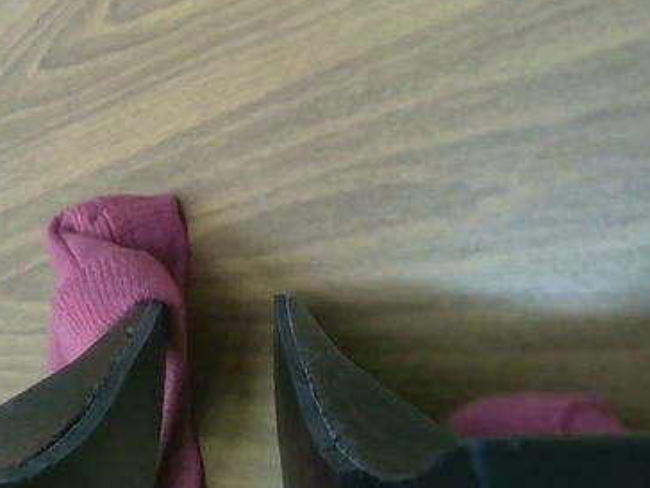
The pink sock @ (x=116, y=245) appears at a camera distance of 16.6 centimeters.
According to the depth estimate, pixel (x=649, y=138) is 10.6 centimeters from the camera.
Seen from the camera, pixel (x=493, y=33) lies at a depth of 12.2 centimeters.
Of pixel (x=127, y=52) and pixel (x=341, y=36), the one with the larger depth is pixel (x=127, y=52).
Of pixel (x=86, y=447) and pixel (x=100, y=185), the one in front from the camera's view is pixel (x=86, y=447).
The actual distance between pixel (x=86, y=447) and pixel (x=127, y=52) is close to 14.8 centimeters.
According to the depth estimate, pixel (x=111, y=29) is 20.4 centimeters from the camera.
